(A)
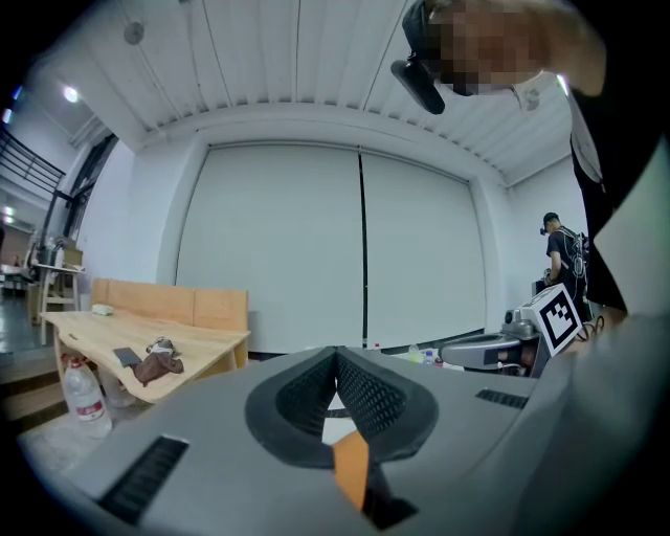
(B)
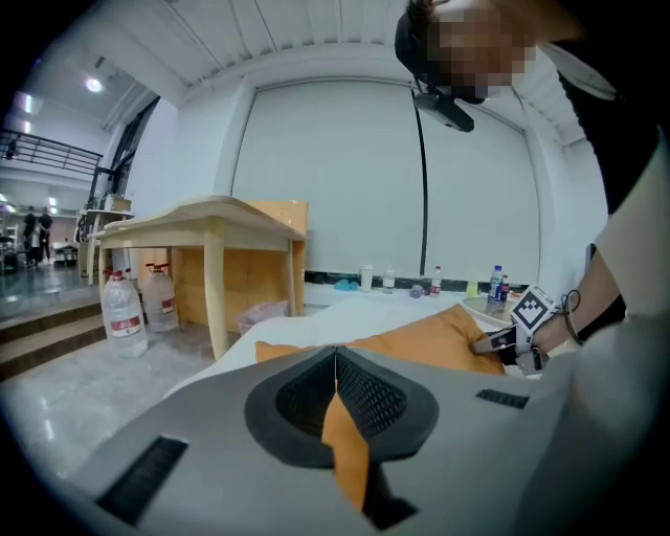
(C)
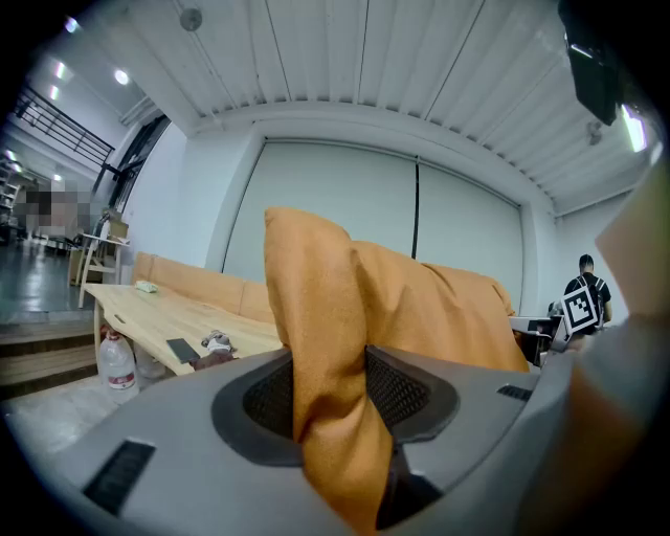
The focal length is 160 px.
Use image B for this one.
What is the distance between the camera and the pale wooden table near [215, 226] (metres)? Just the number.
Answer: 0.33
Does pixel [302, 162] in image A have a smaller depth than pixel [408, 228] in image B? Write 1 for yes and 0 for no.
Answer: 0
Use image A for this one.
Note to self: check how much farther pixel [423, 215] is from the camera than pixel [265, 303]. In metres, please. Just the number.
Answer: 0.34
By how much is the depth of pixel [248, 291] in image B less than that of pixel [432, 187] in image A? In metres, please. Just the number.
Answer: 0.59
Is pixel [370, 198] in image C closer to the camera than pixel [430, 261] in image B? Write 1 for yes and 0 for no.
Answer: 0
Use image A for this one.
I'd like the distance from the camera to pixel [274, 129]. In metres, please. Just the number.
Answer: 1.29
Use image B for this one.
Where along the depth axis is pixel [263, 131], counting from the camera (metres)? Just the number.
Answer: 1.21
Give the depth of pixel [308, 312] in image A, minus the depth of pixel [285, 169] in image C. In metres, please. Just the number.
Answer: -0.21
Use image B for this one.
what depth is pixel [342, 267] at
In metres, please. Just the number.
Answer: 1.25
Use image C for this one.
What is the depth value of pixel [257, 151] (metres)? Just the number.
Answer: 1.44
